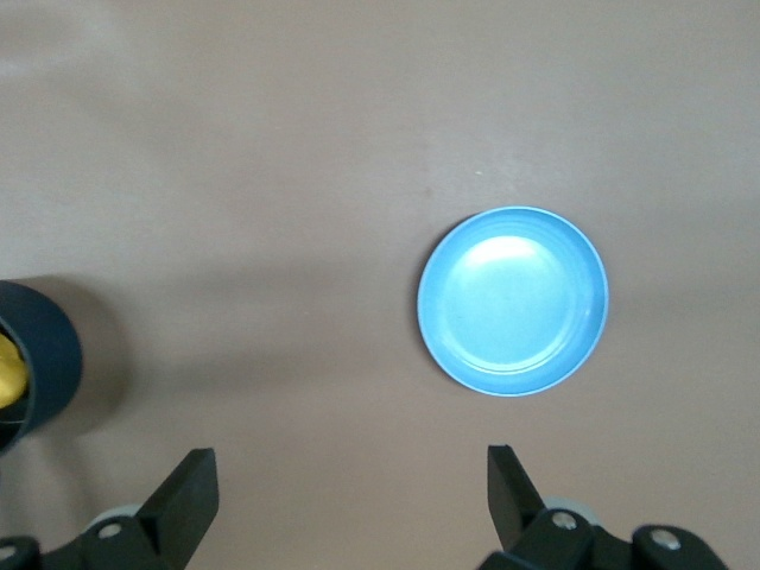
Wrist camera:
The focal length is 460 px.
Is the 40 cm finger gap wide enough to fit the plate located at (513, 297)? yep
If the yellow potato stays put, which way does the plate located at (513, 297) go to reach it, right or left? left
